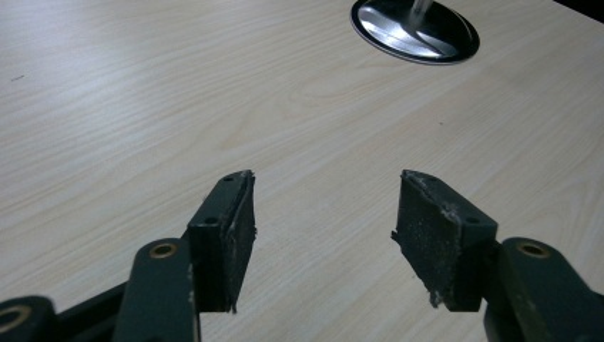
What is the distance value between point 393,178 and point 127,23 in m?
0.289

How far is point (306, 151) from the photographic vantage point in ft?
0.753

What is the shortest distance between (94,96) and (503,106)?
355mm

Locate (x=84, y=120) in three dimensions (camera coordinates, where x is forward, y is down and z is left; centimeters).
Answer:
(22.3, -3.7, 15.8)

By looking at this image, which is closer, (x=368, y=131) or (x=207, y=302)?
(x=207, y=302)

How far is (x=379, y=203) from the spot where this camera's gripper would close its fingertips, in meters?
0.107

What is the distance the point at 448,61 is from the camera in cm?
31.6

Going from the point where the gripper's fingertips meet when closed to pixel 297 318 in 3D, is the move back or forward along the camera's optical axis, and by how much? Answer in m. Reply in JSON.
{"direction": "forward", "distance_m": 0.049}

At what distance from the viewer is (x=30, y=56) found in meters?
0.255

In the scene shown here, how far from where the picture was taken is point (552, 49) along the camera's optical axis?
0.364 metres

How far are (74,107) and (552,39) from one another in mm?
513

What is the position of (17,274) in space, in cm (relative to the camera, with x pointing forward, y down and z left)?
(15.9, 5.3, 14.7)

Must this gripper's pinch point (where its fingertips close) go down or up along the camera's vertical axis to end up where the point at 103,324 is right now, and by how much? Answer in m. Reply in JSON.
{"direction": "down", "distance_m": 0.023}

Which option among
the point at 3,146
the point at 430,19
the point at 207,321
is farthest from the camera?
the point at 430,19

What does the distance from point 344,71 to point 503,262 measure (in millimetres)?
254

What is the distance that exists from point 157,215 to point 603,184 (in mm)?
332

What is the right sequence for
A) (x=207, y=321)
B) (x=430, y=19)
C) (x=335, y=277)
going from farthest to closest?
(x=430, y=19) > (x=335, y=277) > (x=207, y=321)

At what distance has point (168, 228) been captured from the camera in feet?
0.599

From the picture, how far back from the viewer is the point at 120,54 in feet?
0.886

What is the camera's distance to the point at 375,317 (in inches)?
6.57

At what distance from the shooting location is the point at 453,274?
0.072m

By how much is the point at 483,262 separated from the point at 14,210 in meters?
0.235

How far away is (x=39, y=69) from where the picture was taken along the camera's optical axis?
248 millimetres

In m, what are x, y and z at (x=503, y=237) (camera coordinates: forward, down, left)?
(0.205, 0.044, -0.135)

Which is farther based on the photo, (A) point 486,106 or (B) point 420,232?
(A) point 486,106

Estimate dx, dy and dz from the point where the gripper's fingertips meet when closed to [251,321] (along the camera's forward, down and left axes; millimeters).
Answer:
(45, 70, 36)

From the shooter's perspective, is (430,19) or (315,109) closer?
(315,109)
